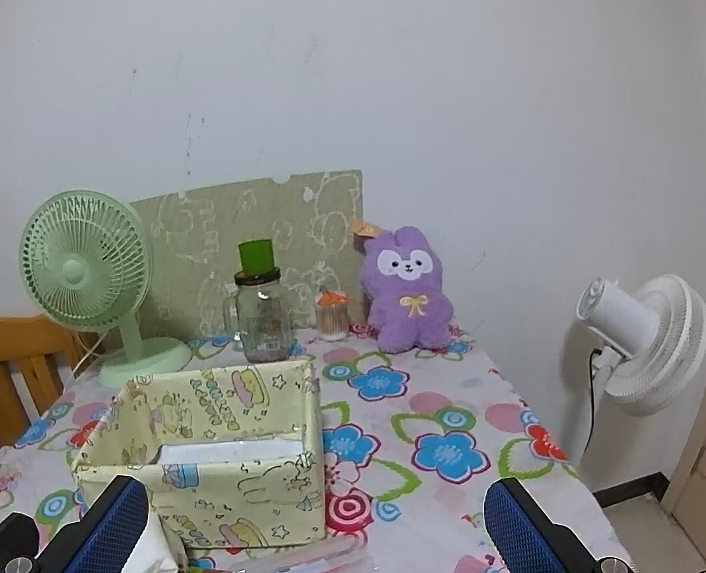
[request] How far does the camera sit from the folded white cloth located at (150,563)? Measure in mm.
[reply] Roughly 185 mm from the viewpoint.
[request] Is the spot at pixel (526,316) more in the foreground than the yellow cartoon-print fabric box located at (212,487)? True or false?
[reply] false
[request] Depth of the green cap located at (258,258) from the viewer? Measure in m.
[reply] It's 0.589 m away.
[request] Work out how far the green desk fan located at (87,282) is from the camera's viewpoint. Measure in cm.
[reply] Estimated at 47.0 cm.
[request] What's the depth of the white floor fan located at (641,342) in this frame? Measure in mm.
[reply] Somewhere near 615 mm.
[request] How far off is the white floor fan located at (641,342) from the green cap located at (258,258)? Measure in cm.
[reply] 68.8 cm
